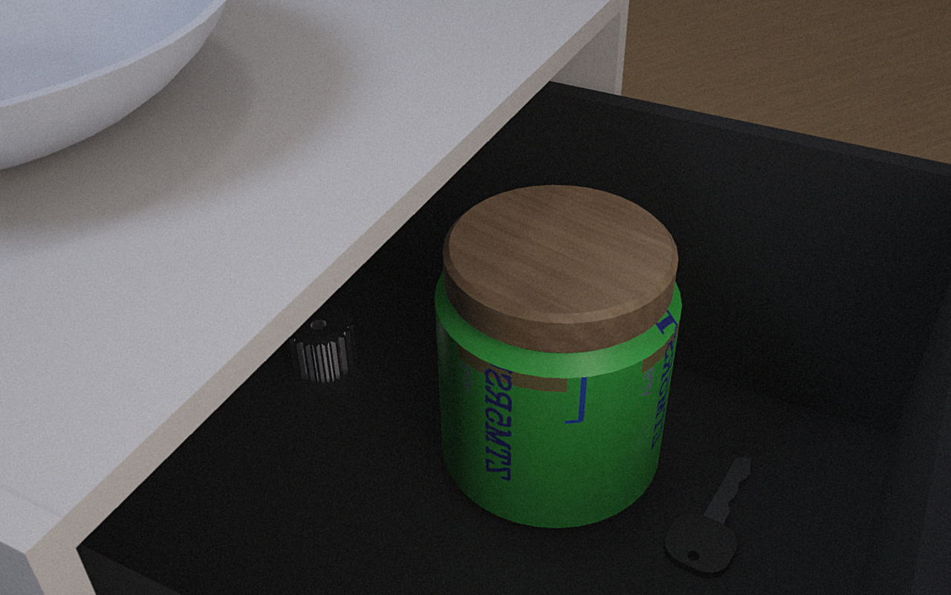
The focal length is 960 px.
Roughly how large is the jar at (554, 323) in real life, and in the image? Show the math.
Real size: about 11.4 cm
Edge pixels: (524, 524), (575, 185)
Apparent size = sqrt((575 - 524)^2 + (524 - 185)^2) = 343 px
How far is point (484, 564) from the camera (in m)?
0.32
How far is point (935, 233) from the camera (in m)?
0.31
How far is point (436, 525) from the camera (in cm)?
33.0
